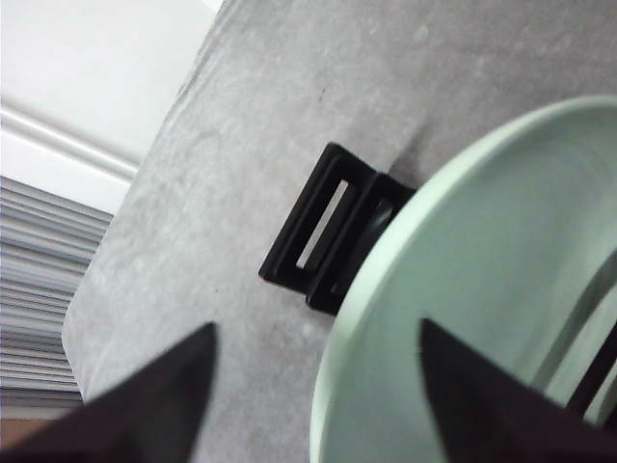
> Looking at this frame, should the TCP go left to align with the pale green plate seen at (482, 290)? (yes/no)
No
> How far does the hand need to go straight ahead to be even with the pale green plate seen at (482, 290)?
0.046 m
